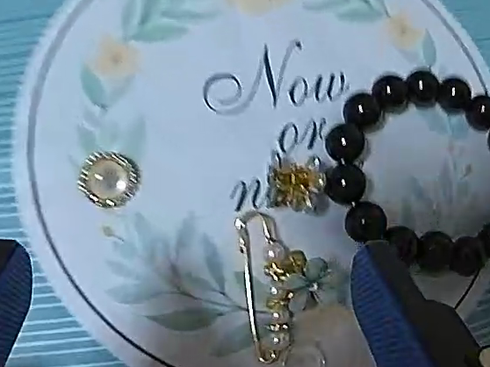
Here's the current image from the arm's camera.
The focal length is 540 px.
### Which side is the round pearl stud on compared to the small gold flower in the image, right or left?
Left.

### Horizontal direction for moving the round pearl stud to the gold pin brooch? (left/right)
Right.

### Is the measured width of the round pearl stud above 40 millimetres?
No.

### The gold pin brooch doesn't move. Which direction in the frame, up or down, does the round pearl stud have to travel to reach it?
Down.

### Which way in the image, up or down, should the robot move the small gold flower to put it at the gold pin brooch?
Down.

